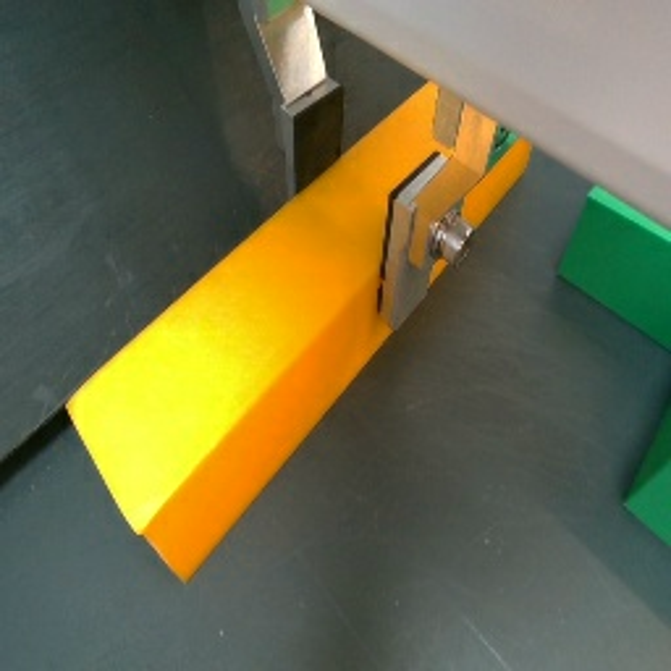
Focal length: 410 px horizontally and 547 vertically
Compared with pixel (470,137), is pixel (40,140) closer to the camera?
no
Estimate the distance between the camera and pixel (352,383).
15 cm
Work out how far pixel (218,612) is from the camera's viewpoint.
12 cm
